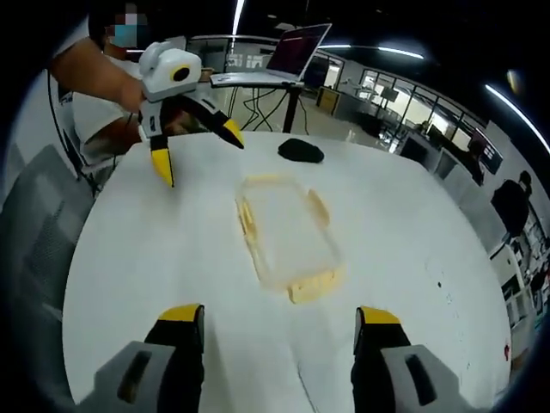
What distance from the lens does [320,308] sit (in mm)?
174

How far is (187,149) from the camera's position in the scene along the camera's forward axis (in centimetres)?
34.8

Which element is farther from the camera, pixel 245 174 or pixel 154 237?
pixel 245 174

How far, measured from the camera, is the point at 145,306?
137 millimetres

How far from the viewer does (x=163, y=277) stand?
164 mm

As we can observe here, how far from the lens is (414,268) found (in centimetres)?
22.8

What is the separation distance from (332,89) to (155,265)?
457.0cm

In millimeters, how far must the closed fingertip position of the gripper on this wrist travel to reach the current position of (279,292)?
59

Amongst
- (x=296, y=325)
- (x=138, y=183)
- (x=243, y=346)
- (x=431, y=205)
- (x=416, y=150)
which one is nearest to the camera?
(x=243, y=346)

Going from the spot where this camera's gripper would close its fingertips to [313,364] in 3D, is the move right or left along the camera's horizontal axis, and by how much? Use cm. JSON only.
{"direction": "right", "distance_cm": 2.5}

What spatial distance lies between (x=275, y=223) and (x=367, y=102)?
467.0cm

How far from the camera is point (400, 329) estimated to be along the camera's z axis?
0.213 feet

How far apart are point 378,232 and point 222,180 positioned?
0.277m

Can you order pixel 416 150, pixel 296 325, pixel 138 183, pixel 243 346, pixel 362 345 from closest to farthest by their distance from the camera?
pixel 362 345, pixel 243 346, pixel 296 325, pixel 138 183, pixel 416 150

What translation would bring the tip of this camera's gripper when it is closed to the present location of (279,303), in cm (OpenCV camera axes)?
(-0.8, 3.1, 4.6)

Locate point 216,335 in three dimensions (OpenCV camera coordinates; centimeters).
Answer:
(-5.6, 10.9, 13.9)

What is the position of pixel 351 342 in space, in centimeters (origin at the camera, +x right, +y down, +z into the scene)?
(8.1, 13.2, 14.9)

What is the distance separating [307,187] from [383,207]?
0.167 metres

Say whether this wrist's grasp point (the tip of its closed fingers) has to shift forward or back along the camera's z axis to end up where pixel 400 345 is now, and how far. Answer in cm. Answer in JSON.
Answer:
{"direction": "back", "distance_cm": 7.5}

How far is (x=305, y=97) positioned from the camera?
4.143 meters

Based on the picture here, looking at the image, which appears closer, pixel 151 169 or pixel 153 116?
pixel 153 116

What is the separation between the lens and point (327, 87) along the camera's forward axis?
3514 mm

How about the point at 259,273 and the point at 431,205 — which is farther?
the point at 431,205

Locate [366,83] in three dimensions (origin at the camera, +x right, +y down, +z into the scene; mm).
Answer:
(2484, -3729, 3482)

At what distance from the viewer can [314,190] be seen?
0.312 meters

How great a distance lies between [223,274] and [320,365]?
140mm

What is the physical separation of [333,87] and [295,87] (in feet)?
15.547
